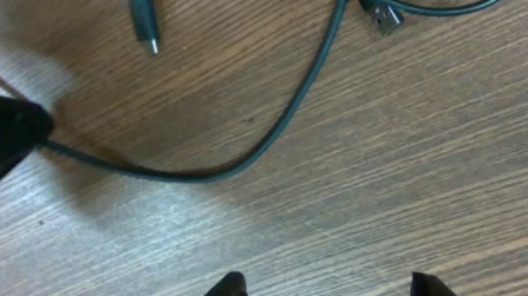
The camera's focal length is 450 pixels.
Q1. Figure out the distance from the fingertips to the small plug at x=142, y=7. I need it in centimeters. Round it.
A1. About 17 cm

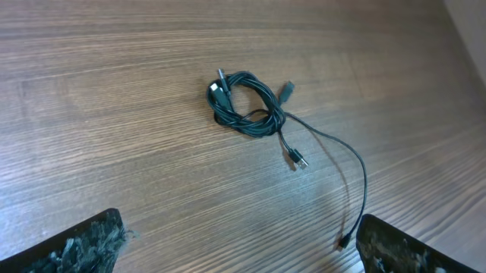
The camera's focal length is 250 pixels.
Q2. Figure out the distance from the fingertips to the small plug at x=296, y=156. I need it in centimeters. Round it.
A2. About 25 cm

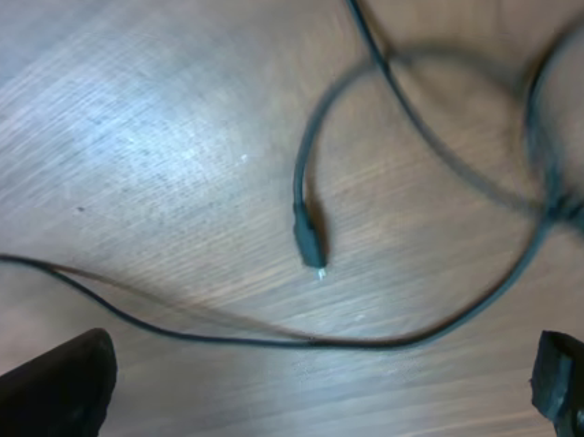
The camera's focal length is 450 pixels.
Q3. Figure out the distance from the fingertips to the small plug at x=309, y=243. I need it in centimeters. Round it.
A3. About 12 cm

